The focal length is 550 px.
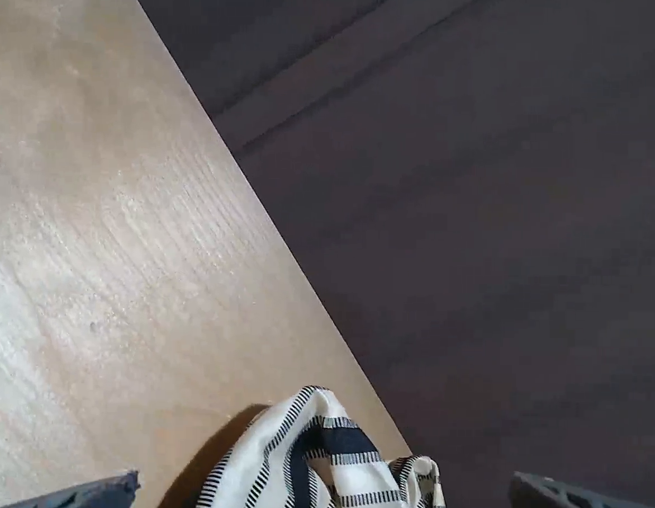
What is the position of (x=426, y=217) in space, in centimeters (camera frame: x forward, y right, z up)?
(88.0, 15.8, 6.2)

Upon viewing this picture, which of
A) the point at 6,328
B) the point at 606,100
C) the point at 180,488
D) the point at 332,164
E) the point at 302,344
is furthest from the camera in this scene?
the point at 332,164

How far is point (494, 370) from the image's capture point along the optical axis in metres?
0.923

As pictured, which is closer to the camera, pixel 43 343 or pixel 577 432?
pixel 43 343

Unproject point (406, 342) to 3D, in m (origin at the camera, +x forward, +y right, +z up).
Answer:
(0.949, 0.140, -0.152)

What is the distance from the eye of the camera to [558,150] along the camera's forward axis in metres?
0.805

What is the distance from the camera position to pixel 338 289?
950 mm

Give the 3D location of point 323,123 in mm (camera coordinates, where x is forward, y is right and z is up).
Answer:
(875, -6, 206)

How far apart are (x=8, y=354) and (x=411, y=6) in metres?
0.774

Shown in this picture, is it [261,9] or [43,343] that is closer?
[43,343]

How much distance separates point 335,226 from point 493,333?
32.3 cm

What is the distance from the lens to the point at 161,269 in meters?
0.255

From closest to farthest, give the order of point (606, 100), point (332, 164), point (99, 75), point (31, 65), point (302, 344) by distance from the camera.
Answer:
point (31, 65) → point (99, 75) → point (302, 344) → point (606, 100) → point (332, 164)

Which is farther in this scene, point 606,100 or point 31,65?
point 606,100

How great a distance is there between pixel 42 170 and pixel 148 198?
0.061 meters

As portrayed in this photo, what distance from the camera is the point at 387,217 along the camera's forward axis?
0.896m

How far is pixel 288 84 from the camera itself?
0.868m

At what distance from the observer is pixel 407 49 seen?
0.816 m

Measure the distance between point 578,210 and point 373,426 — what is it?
59.5 cm

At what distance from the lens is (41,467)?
157 mm

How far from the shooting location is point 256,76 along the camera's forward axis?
0.875 meters

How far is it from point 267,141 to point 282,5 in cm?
20.3

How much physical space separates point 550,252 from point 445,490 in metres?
0.512
